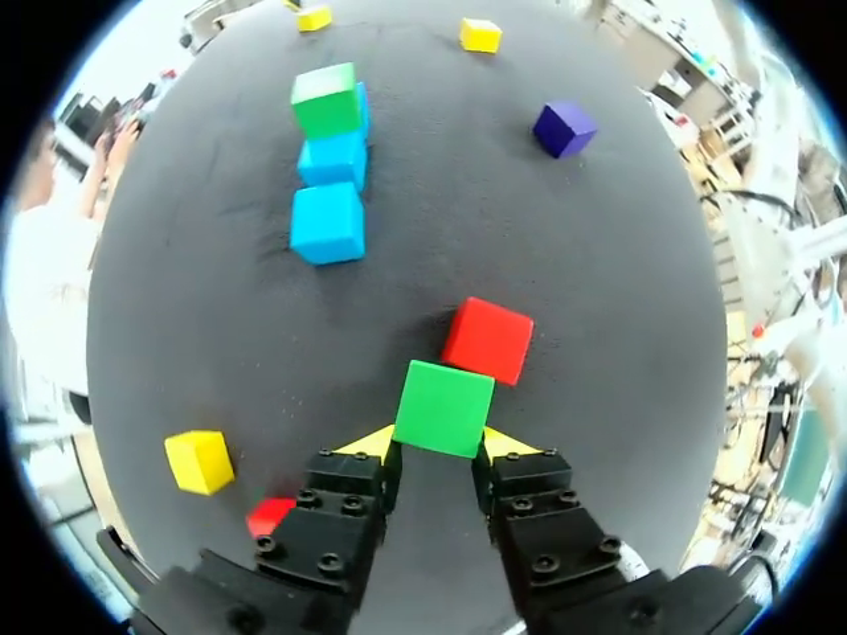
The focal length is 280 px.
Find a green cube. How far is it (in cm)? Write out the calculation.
Location: (442, 413)
Edge pixels: (401, 399), (485, 419)
Apparent size = √((485 − 401)² + (419 − 399)²) = 86 px
True size ≈ 2.9 cm
Distance = focal length × true size / apparent size = 280 × 2.9 / 86 = 9.4 cm
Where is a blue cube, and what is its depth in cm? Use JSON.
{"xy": [327, 212], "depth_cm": 11.2}
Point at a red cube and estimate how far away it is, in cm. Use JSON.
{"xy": [490, 338], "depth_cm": 11.4}
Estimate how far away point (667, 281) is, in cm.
16.0
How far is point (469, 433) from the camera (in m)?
0.09
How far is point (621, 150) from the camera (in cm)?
17.1
